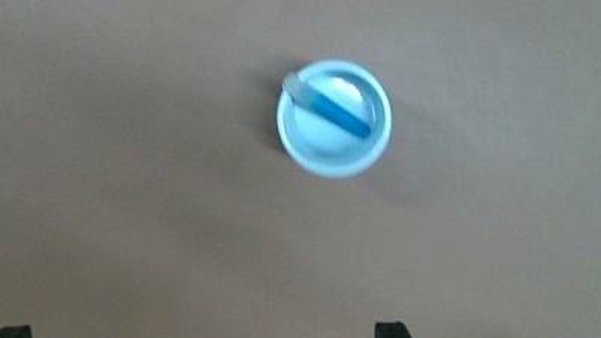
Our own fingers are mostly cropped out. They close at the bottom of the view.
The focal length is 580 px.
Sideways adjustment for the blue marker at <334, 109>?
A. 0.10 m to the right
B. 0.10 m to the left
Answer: A. 0.10 m to the right
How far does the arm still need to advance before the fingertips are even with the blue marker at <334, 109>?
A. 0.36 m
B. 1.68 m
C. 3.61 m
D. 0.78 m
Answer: A. 0.36 m
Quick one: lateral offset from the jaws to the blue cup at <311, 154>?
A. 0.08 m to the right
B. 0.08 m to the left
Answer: A. 0.08 m to the right
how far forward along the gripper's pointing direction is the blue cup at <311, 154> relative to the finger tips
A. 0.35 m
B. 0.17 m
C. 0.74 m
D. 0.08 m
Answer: A. 0.35 m
